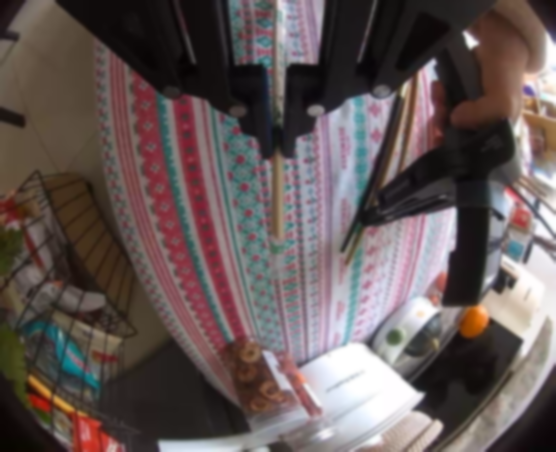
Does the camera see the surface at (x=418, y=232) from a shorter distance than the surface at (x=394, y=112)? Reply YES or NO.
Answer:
NO.
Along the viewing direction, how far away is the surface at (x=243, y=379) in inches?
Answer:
It's roughly 6.4 in from the lens.
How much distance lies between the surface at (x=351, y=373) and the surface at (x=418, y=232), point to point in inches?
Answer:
approx 9.4 in
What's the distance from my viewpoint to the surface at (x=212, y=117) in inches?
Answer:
Approximately 5.4 in.
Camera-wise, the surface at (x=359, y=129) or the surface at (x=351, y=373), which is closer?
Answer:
The surface at (x=359, y=129), by the look of it.
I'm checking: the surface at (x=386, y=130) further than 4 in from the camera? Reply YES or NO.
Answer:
YES.
